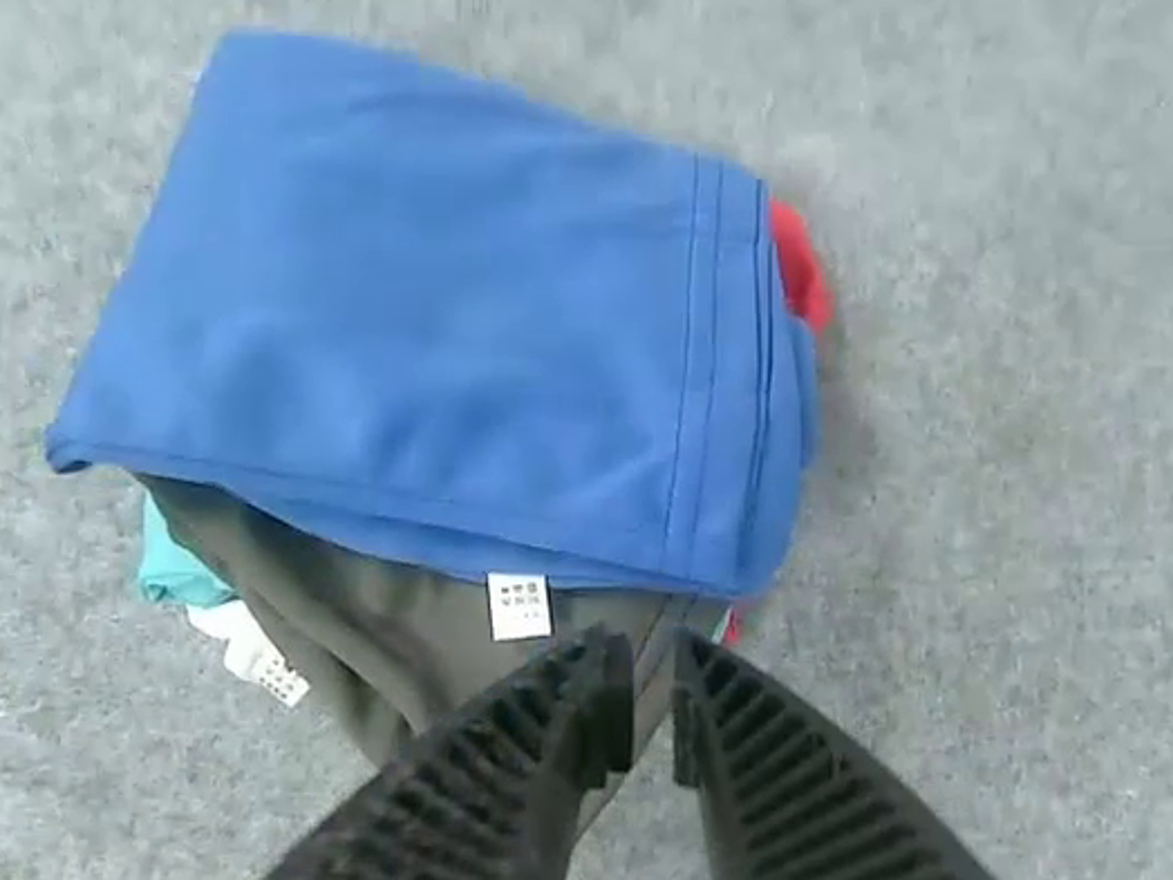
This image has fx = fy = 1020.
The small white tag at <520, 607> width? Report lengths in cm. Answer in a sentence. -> The real-world width of the small white tag at <520, 607> is close to 1.5 cm.
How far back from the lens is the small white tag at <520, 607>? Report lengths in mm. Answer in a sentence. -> From where the picture was taken, the small white tag at <520, 607> is about 252 mm away.
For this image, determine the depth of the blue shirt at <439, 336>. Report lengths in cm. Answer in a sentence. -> Looking through the camera, the blue shirt at <439, 336> is about 25.0 cm away.
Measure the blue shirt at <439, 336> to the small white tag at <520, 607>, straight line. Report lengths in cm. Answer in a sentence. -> The distance of the blue shirt at <439, 336> from the small white tag at <520, 607> is about 7.0 cm.
